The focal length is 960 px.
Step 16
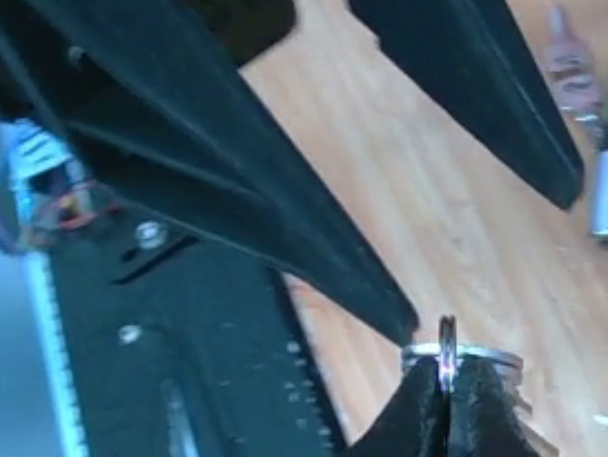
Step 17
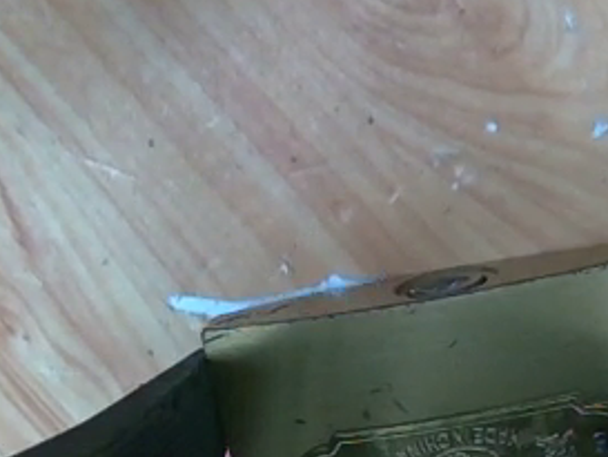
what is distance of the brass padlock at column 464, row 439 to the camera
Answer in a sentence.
From the viewpoint of this photo, the brass padlock at column 464, row 439 is 14 centimetres away.
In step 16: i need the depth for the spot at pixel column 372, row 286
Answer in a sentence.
The spot at pixel column 372, row 286 sits 18 centimetres from the camera.
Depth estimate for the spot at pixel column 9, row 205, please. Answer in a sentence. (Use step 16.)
The spot at pixel column 9, row 205 is at a depth of 59 centimetres.
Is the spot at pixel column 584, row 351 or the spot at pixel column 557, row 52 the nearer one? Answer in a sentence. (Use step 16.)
Of the spot at pixel column 584, row 351 and the spot at pixel column 557, row 52, nearest the camera position is the spot at pixel column 584, row 351.
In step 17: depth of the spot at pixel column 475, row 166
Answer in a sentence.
Seen from the camera, the spot at pixel column 475, row 166 lies at a depth of 14 centimetres.
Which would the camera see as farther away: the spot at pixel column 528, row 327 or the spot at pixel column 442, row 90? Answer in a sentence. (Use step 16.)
Looking at the spot at pixel column 528, row 327 and the spot at pixel column 442, row 90, the one further back is the spot at pixel column 528, row 327.
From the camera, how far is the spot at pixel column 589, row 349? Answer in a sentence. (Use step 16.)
The spot at pixel column 589, row 349 has a depth from the camera of 36 centimetres.
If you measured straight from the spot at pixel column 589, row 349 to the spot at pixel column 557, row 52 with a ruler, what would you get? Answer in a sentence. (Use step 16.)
distance from the spot at pixel column 589, row 349 to the spot at pixel column 557, row 52 is roughly 14 centimetres
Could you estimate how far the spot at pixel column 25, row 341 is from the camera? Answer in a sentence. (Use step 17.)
From the lens, the spot at pixel column 25, row 341 is about 16 centimetres away.
